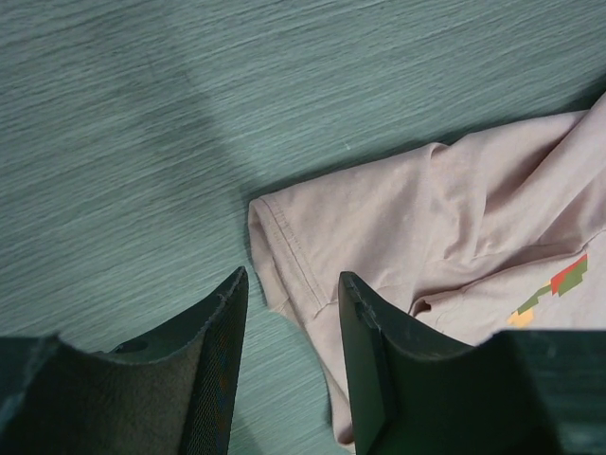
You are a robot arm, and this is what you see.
I need the approach-axis distance from the fingertips to the coral cloth at pixel (476, 232). A rough figure will do. Answer in a sentence.
In the pointing direction, the distance still to close between the jaws and the coral cloth at pixel (476, 232) is 67 millimetres.
Which way is the coral cloth at pixel (476, 232) from the fingertips, left or right, and how far? A rough figure will do. Answer in a sentence.
The lateral offset of the coral cloth at pixel (476, 232) from the gripper fingertips is 114 millimetres to the right.
